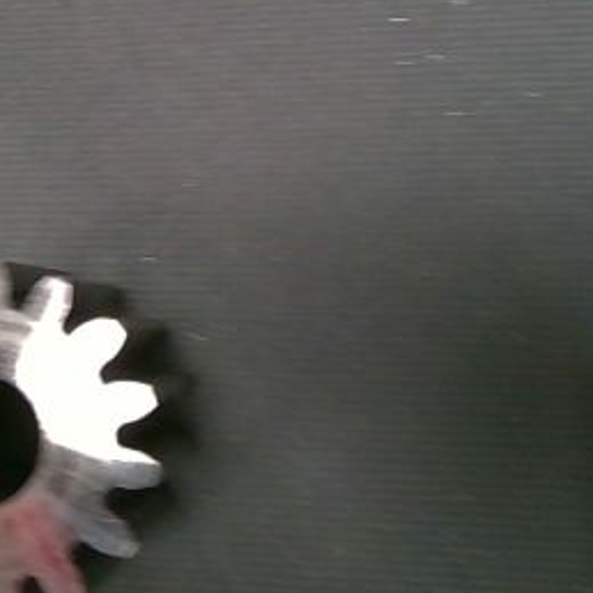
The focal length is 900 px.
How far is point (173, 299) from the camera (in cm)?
12.4
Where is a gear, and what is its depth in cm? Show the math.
Pixel: (5, 511)
Edge pixels: (25, 583), (44, 278)
Span in pixels = √((44 − 25)² + (583 − 278)²) = 306 px
Real span ≈ 3.4 cm
Distance = focal length × real span ÷ span in pixels = 900 × 3.4 ÷ 306 = 10.0 cm
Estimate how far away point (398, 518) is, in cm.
11.5
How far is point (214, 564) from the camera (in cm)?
11.7
